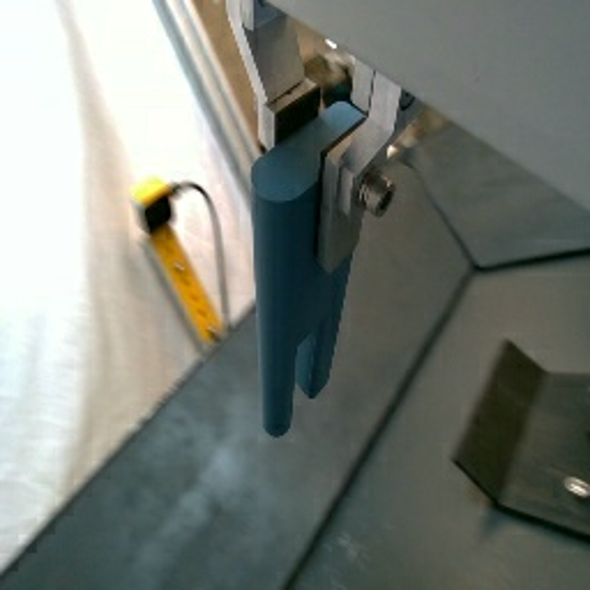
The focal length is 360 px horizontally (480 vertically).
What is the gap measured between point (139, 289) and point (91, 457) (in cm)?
17.3

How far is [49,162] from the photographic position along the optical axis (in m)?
0.46

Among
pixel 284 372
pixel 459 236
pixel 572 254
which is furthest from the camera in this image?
pixel 459 236

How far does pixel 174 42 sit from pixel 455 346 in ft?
1.72

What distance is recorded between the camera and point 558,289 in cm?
41.0

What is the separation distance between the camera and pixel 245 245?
59.6 centimetres

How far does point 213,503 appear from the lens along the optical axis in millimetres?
366

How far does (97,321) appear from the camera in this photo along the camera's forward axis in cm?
46.5

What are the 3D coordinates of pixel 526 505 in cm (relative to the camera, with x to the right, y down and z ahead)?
(17.5, 11.5, 26.2)

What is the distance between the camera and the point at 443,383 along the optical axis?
414 mm

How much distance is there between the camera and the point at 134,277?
1.649ft

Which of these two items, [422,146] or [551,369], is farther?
[422,146]

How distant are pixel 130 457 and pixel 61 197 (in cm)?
26.8

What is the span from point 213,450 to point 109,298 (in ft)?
0.71

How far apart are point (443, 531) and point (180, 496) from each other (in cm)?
25.0

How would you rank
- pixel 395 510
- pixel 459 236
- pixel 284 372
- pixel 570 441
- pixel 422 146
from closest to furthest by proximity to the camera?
1. pixel 284 372
2. pixel 570 441
3. pixel 395 510
4. pixel 459 236
5. pixel 422 146

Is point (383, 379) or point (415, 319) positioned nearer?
point (383, 379)

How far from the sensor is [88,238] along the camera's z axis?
47.2 cm

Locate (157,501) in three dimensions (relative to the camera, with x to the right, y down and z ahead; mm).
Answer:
(-133, 156, 366)

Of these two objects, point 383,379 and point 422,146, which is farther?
point 422,146

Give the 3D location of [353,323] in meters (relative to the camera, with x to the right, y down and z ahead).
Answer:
(0.088, 0.026, 0.483)

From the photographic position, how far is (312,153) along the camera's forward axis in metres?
0.12

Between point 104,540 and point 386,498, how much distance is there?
0.28m
